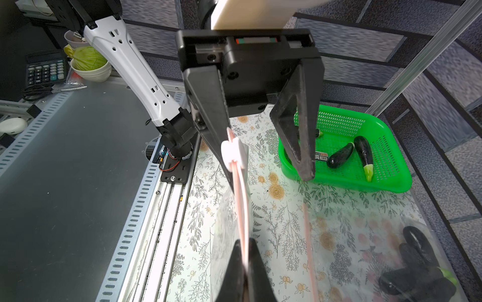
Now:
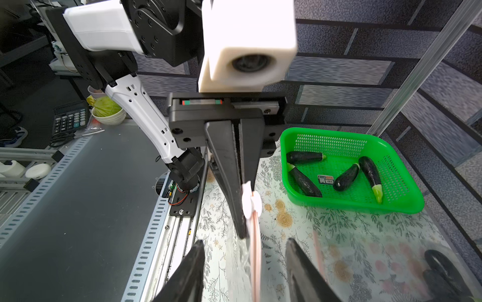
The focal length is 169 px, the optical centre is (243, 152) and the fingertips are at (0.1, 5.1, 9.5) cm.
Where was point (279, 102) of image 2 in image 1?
[302, 41]
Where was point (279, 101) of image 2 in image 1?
[302, 40]
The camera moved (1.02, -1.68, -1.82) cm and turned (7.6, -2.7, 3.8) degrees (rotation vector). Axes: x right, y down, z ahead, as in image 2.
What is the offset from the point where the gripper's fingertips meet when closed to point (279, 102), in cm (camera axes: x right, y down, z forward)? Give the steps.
Match in image 1: (302, 41)
Lens distortion: small, but non-square pixels can throw off triangulation
Depth by eye ≈ 14.8 cm
Right of the camera ≈ 3.2 cm
Down from the camera ≈ -4.1 cm
From the fingertips = (right, down, depth) - fingertips = (3.2, -4.1, 14.8) - (0.1, 5.1, 9.5) = (3.1, -9.2, 5.3) cm
If I closed now, would that point be between the fingertips? no
